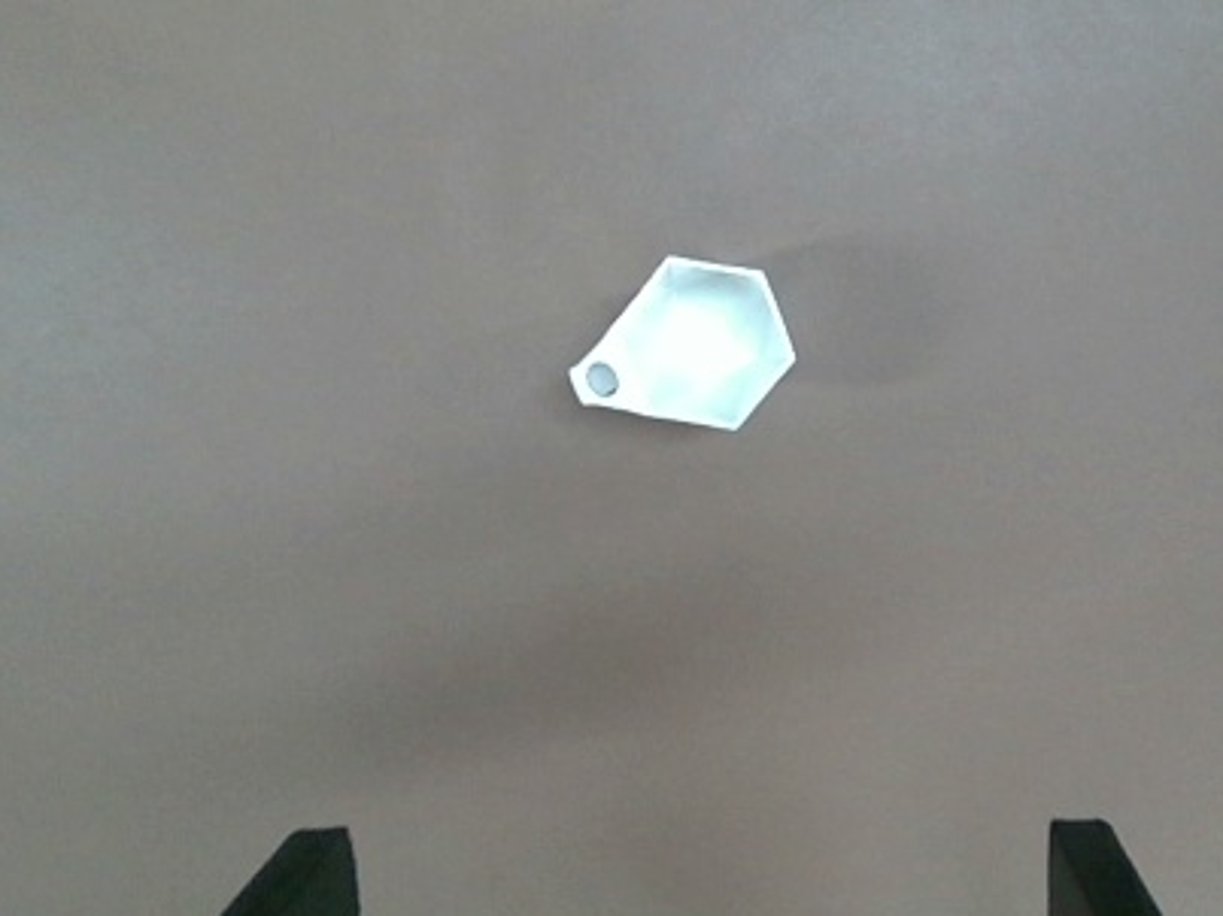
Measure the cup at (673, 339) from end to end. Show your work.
True span ≈ 10.4 cm
Edge pixels: (606, 328), (795, 359)
Span in the image = √((795 - 606)² + (359 - 328)²) = 192 px
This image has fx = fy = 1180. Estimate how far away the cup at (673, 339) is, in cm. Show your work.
Depth = focal length × true span / span in the image = 1180 × 10.4 / 192 = 63.9 cm
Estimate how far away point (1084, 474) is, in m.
0.668
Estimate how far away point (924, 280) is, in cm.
65.3
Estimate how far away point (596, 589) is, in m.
0.687
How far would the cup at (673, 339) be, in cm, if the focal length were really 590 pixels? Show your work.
Depth = focal length × true span / span in the image = 590 × 10.4 / 192 = 32.0 cm
